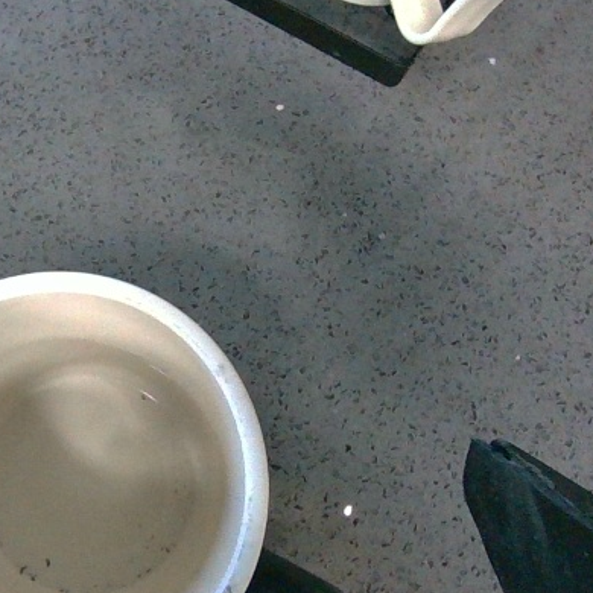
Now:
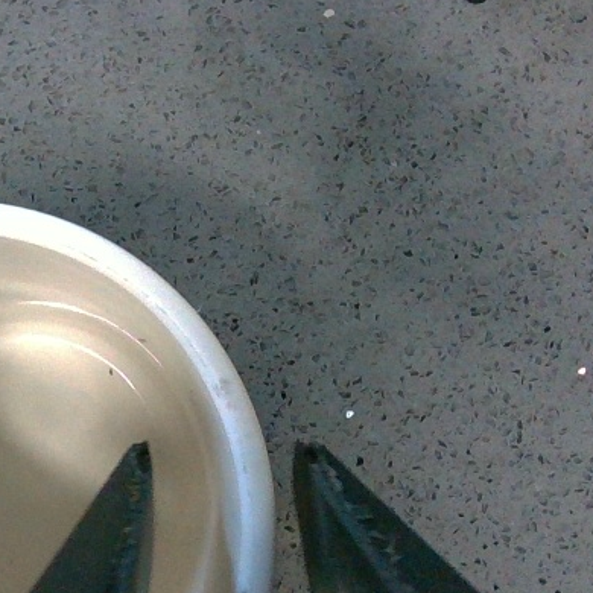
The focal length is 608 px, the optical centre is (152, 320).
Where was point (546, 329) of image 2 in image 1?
[484, 327]
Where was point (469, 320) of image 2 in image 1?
[420, 327]
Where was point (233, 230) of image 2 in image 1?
[225, 279]
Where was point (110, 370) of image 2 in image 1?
[142, 396]
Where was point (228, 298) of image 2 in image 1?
[228, 332]
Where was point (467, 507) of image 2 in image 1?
[440, 475]
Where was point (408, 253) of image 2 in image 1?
[364, 281]
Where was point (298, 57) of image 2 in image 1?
[260, 142]
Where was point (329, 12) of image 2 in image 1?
[279, 107]
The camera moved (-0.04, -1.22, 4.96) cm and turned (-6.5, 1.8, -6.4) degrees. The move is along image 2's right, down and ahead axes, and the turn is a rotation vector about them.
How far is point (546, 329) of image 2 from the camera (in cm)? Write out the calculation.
Same point in image 1: (484, 327)
Lens distortion: small
Without the rotation = (484, 327) rotated by (6.5, -1.8, 6.4) degrees = (461, 294)
Parallax in x = 461 − 546 = -85 px
Pixels from centre = 461 − 152 = 309 px
Depth = (focal length × move right − pixels from centre × move ahead) / parallax = (608 × (-0.04) − 309 × 4.96) / (-85) = (-24.32 − 1532.64) / (-85) = -1556.96 / (-85) = 18.3 cm
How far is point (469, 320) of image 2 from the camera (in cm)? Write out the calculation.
Same point in image 1: (420, 327)
Lens distortion: small
Without the rotation = (420, 327) rotated by (6.5, -1.8, 6.4) degrees = (400, 287)
Parallax in x = 400 − 469 = -69 px
Pixels from centre = 400 − 152 = 248 px
Depth = (focal length × move right − pixels from centre × move ahead) / parallax = (608 × (-0.04) − 248 × 4.96) / (-69) = (-24.32 − 1230.08) / (-69) = -1254.4 / (-69) = 18.2 cm
